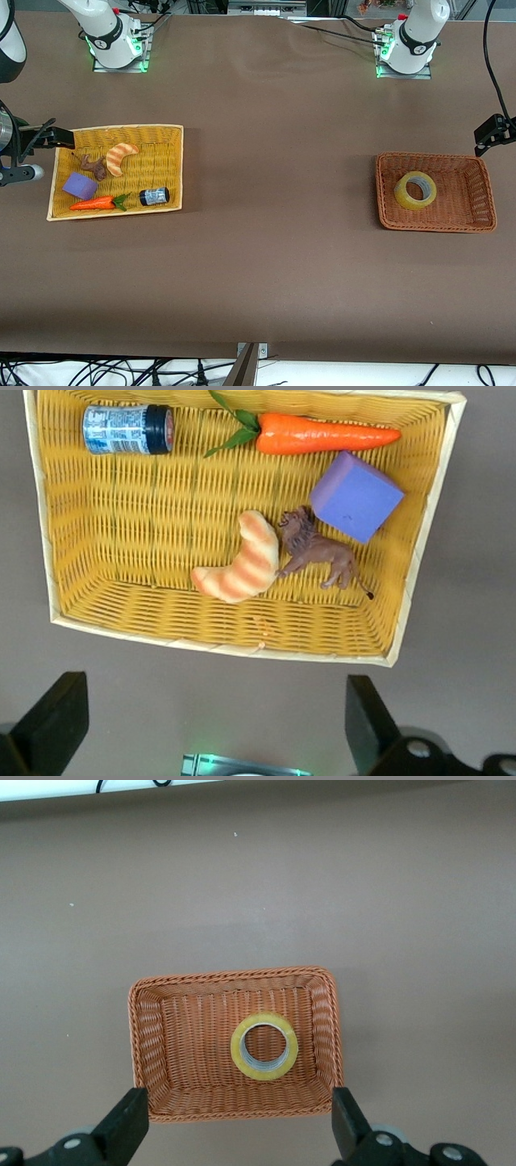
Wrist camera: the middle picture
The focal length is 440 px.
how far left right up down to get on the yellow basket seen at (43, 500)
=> Left 192 mm / up 51 mm.
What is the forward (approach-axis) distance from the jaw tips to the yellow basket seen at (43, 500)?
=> Around 282 mm.
